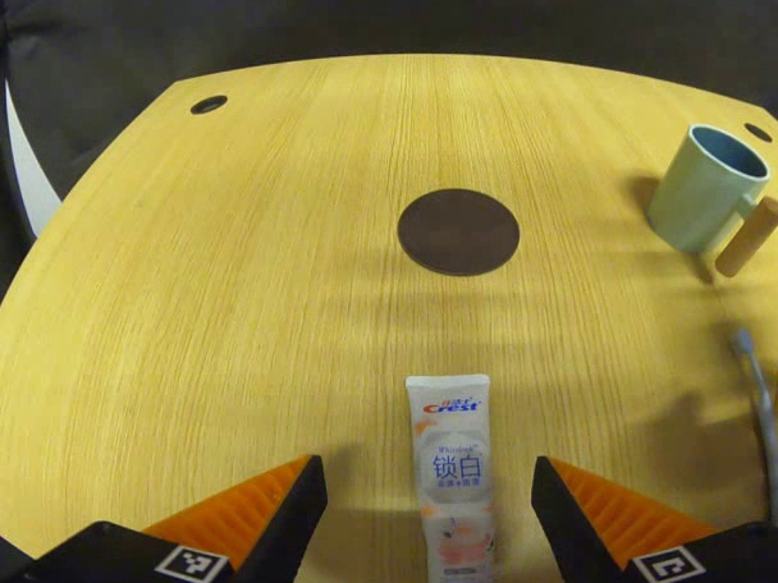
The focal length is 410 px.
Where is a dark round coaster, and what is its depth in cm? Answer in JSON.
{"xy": [458, 232], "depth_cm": 32.2}
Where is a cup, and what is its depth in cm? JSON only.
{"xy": [706, 187], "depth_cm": 25.9}
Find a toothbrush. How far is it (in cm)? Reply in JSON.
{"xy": [763, 423], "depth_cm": 21.8}
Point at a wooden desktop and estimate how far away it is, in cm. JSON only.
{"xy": [225, 270], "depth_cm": 30.2}
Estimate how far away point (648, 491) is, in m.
0.20
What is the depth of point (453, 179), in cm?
35.9
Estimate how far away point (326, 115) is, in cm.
42.8
